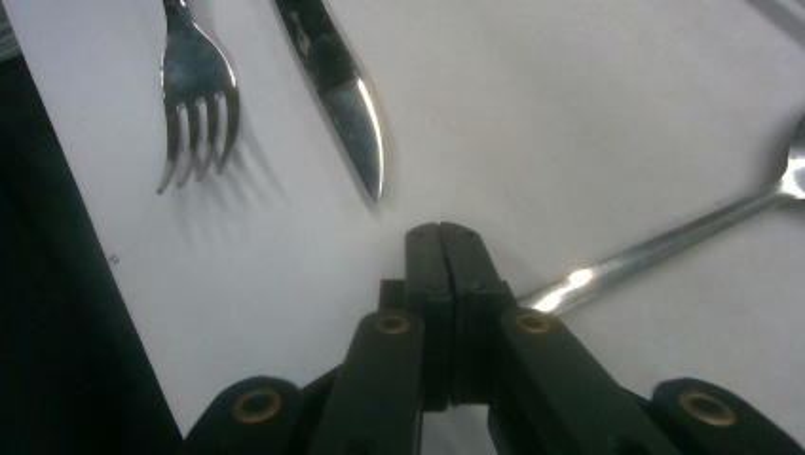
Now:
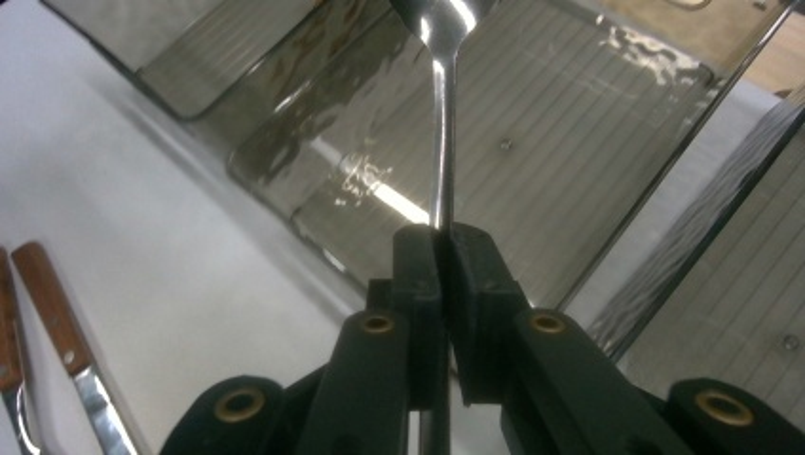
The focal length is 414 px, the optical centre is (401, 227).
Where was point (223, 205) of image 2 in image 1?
out of view
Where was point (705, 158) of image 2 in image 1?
out of view
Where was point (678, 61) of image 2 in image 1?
out of view
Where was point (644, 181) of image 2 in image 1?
out of view
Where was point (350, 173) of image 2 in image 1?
out of view
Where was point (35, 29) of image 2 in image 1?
out of view
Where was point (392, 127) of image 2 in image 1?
out of view
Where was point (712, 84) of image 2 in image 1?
out of view
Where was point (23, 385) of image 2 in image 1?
out of view
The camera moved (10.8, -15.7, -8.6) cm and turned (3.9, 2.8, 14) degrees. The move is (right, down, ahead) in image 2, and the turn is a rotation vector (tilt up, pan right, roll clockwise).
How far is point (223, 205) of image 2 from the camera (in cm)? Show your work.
In image 1: out of view, so can't triangulate
Depth ~ 26.9 cm
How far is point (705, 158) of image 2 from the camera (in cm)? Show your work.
In image 1: out of view, so can't triangulate
Depth ~ 24.9 cm
